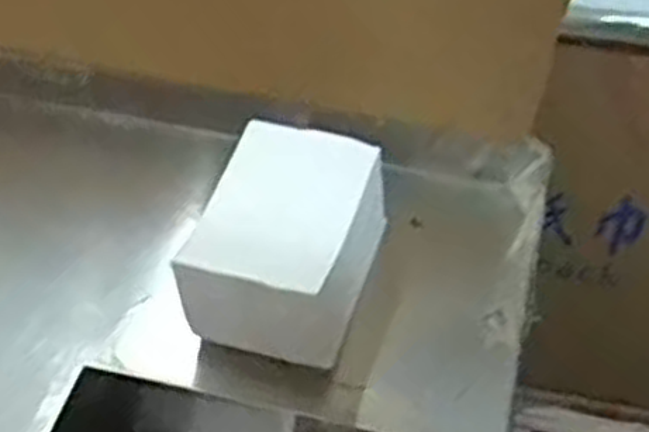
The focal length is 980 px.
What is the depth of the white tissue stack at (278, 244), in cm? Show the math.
Edges: (322, 131), (240, 354)
Actual span ≈ 11.3 cm
Apparent span = √((322 − 240)² + (354 − 131)²) = 238 px
Depth = focal length × actual span / apparent span = 980 × 11.3 / 238 = 46.5 cm
